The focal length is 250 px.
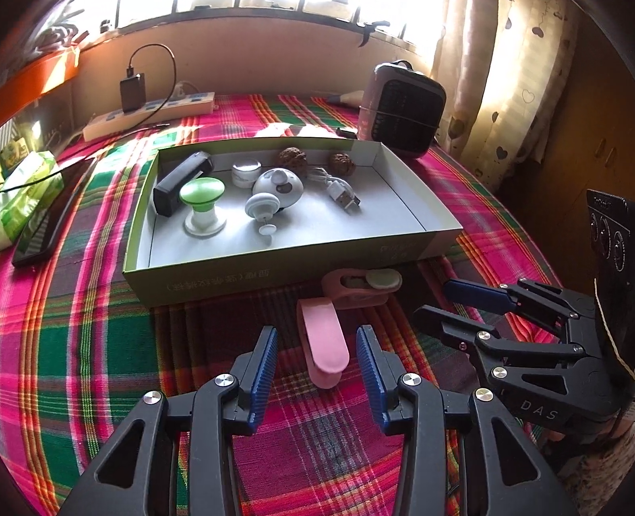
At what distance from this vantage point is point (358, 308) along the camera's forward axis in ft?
0.51

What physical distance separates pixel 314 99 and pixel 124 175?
17.03 inches

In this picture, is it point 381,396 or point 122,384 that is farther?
point 122,384

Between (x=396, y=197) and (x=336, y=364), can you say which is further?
(x=396, y=197)

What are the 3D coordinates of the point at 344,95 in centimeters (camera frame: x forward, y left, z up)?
(46.0, -5.8, 35.7)

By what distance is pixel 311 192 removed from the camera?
22.2cm

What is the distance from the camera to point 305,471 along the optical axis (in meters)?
0.09

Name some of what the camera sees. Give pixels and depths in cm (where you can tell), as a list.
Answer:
- shallow green cardboard tray (277, 273): 14.0 cm
- glossy pink rounded plastic clip (323, 346): 11.2 cm
- plaid cloth (96, 358)

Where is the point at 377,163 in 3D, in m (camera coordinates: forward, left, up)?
(0.272, -0.070, 0.112)

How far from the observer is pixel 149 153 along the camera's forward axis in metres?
0.23

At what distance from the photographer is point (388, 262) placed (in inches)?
6.94

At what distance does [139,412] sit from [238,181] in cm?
19.1

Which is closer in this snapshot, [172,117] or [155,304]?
[155,304]

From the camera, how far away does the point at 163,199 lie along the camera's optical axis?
157mm

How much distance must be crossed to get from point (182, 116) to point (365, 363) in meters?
0.43

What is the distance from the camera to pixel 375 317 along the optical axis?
15.4 centimetres

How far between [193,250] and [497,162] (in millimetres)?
972

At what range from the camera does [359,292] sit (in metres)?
0.14
